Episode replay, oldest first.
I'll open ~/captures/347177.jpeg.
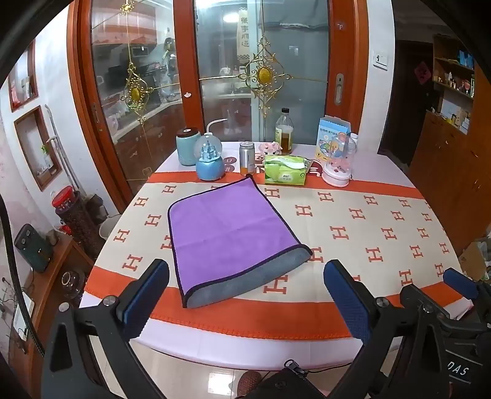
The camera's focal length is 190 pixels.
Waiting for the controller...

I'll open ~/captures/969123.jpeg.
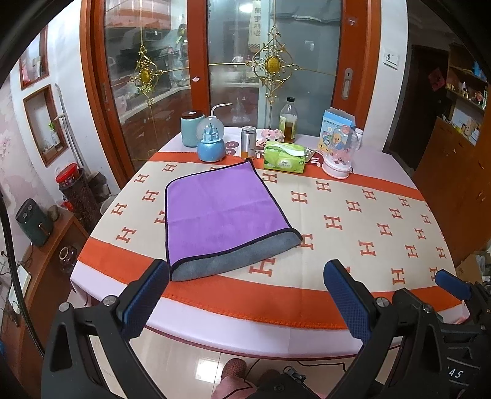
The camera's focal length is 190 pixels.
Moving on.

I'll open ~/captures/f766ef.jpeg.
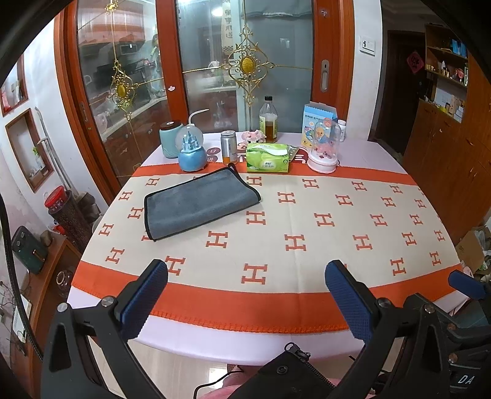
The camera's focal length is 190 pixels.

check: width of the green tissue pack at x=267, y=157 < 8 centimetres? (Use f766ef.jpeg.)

Nope

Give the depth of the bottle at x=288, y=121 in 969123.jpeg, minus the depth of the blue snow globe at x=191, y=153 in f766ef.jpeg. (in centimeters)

11.6 centimetres

